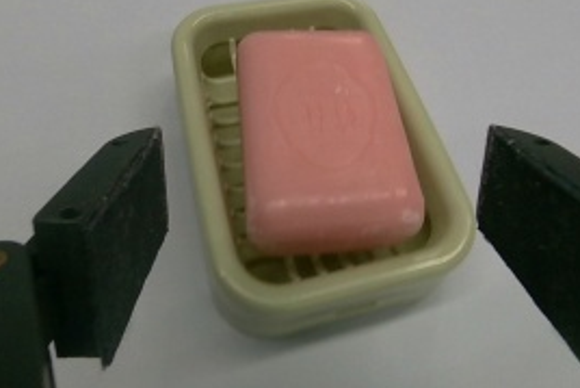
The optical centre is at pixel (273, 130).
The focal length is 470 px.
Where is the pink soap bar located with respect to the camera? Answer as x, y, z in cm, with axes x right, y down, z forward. (1.7, 1.6, 13.7)
